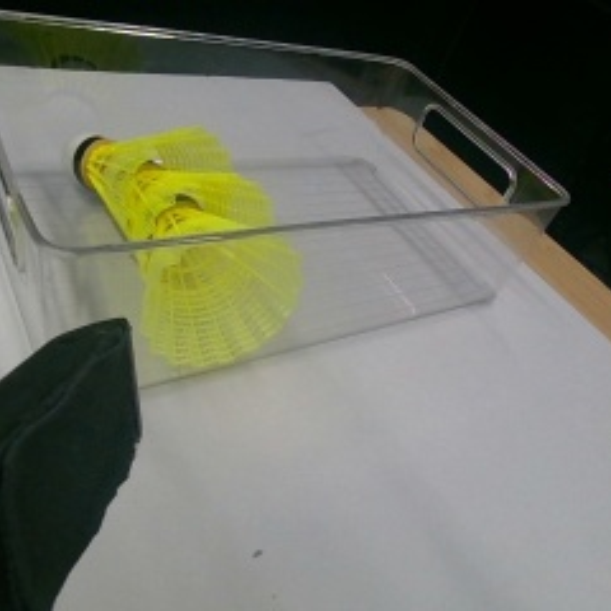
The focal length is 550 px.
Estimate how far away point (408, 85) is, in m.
0.36
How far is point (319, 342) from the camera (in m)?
0.26
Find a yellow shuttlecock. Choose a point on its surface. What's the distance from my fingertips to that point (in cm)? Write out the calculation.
Where the fingertips would meet: at (375, 348), depth ≈ 11.2 cm
Yellow shuttlecock: at (222, 281), depth ≈ 19.1 cm
Ahead = object depth − fingertip depth = 19.1 − 11.2 = 7.9 cm
Right of the fingertips ≈ -4.6 cm
Down from the fingertips ≈ -1.7 cm
Straight-line distance = √(ahead² + right² + down²) = √(7.9² + (-4.6)² + (-1.7)²) = 9.3 cm
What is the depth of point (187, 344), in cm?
20.9
